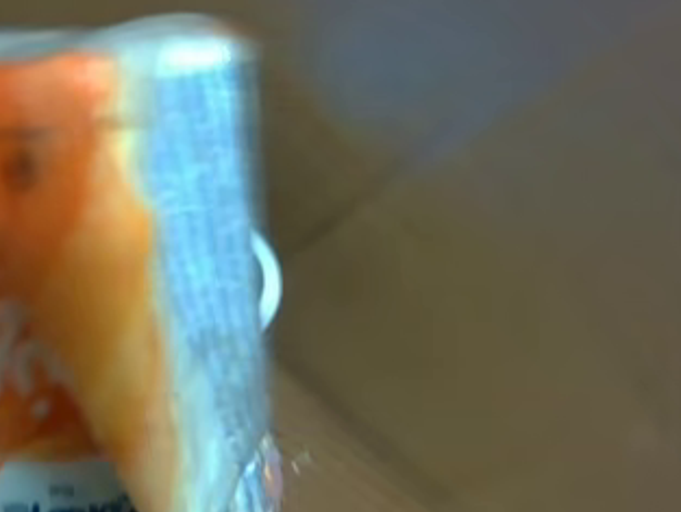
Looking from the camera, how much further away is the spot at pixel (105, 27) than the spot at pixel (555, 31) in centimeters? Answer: 7.1 cm
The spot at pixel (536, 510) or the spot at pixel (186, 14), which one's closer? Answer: the spot at pixel (186, 14)
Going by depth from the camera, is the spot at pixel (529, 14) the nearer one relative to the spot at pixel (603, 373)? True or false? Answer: true
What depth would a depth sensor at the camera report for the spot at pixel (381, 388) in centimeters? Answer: 36.0 cm
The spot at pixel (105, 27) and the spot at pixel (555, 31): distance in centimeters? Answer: 18.2 cm
